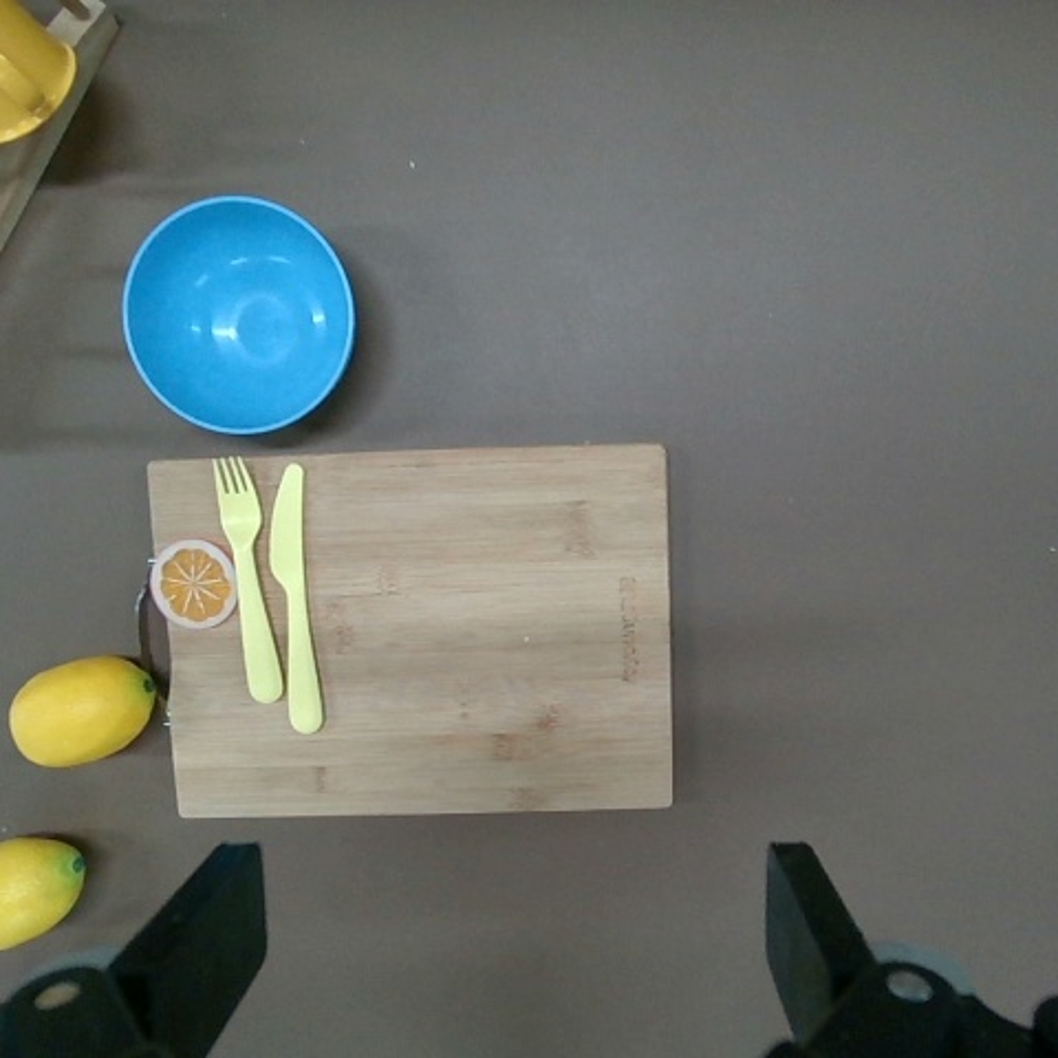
### How broad is the orange at <195, 574>? [cm]
5.4

### Estimate the camera's range to the orange at <195, 574>. [cm]
54.4

